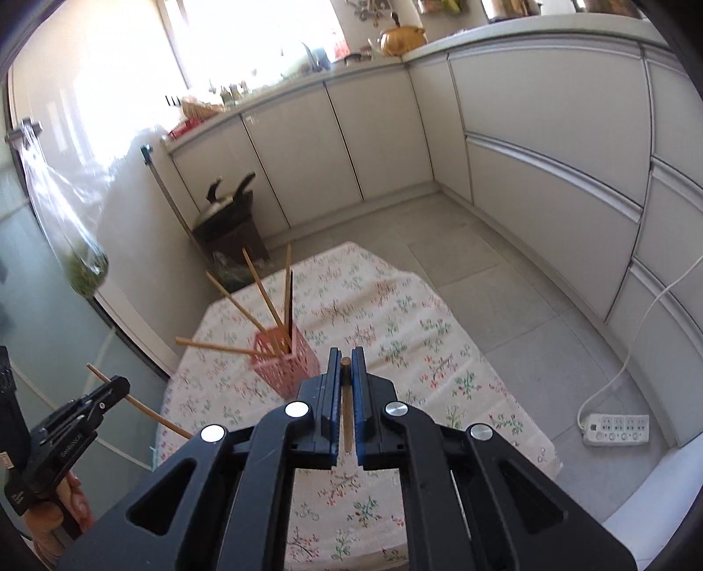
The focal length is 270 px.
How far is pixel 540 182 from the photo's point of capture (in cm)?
55.2

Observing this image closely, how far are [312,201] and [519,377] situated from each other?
116.5 centimetres

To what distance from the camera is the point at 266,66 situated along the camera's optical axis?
122.7cm

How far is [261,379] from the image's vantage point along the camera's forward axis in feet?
1.499

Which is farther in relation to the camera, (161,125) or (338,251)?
(161,125)

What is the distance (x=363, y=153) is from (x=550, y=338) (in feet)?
3.606

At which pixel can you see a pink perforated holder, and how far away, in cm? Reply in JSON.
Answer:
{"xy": [284, 360], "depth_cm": 35.0}

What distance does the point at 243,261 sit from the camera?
1134mm

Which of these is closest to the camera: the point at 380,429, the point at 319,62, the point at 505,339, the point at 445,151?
the point at 380,429

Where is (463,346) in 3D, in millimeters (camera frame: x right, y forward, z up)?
(180, 384, -86)

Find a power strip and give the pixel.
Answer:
[615,430]

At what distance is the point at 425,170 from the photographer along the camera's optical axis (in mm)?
1276

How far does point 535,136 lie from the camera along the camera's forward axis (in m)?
0.483

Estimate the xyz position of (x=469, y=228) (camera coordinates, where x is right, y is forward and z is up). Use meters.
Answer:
(0.524, 1.051, 0.267)

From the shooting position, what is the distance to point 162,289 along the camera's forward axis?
780 mm

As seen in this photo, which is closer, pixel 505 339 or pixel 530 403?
pixel 530 403

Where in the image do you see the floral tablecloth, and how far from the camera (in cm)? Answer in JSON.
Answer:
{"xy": [395, 333], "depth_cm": 44.6}

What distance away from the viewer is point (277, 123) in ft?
3.345

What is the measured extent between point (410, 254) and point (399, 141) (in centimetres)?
59.6

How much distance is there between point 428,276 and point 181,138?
49.10 inches
